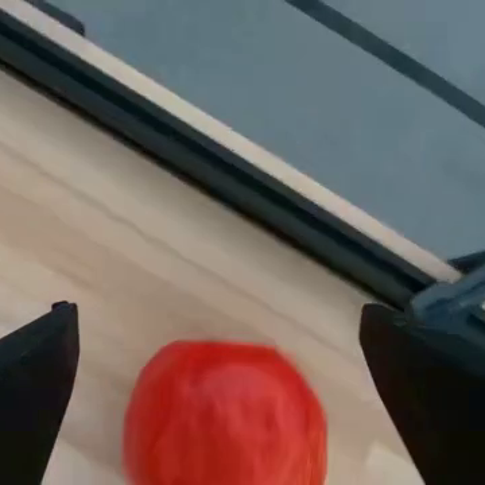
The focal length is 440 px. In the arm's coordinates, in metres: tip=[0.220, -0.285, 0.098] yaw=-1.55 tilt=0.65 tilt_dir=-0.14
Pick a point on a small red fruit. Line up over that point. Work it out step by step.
Small red fruit: at (225, 415)
Where the gripper would land: (180, 343)
Error right in the image ≈ 0.009 m
Error up in the image ≈ -0.027 m
Image right, in the arm's axes = (cos(yaw), sin(yaw)) = (cos(-1.55), sin(-1.55)) = (0.021, -1.000)
Image up, in the arm's axes = (-sin(yaw), cos(yaw)) = (1.000, 0.021)
Move = error right × image right + error up × image up = 0.009 × (0.021, -1.000) + (-0.027) × (1.000, 0.021) = (-0.027, -0.010) m
Goal = tip + move = (0.220, -0.285) + (-0.027, -0.010) = (0.193, -0.295) m
Distance to move = √((-0.027)² + (-0.010)²) = 0.029 m
Already lined up (within 0.02 m)? 0.029 ≥ 0.02, so no
